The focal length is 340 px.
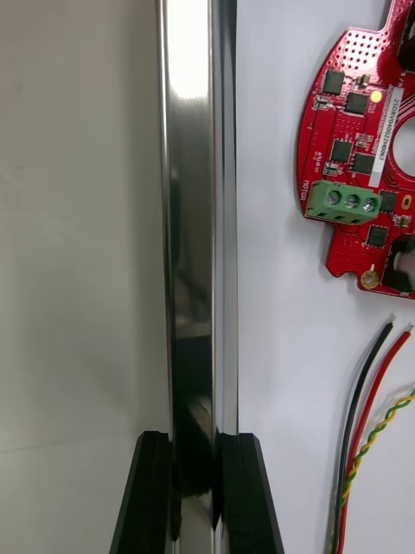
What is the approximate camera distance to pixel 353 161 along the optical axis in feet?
0.34

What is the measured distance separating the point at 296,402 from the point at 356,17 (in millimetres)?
123

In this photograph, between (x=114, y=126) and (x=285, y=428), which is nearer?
(x=114, y=126)

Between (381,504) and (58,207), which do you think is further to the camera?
(381,504)

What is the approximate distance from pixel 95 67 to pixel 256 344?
9.6 cm

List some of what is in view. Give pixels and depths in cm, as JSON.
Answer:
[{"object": "circuit board", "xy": [358, 165], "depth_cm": 10.3}]

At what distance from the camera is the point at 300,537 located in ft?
0.44

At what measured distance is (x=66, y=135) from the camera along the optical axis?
0.09 meters

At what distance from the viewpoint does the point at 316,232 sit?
0.11 m

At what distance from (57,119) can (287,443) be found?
130 millimetres

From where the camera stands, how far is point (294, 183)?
10.6cm

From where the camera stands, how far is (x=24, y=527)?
0.389ft

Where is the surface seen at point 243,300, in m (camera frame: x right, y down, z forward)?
(0.014, 0.008, 0.111)

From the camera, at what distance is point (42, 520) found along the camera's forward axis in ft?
0.39

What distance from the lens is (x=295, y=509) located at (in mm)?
131

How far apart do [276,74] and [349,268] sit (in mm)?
63

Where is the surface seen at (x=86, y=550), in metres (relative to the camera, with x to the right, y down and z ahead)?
(-0.041, 0.100, 0.123)
